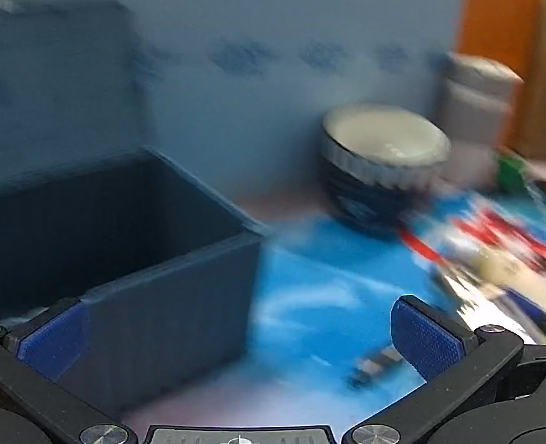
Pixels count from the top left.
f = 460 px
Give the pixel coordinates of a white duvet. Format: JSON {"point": null}
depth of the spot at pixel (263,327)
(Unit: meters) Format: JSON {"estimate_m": 0.297}
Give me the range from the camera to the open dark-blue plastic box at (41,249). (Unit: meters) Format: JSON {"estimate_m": 0.254}
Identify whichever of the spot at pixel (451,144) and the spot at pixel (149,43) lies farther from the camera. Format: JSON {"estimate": "spot at pixel (451,144)"}
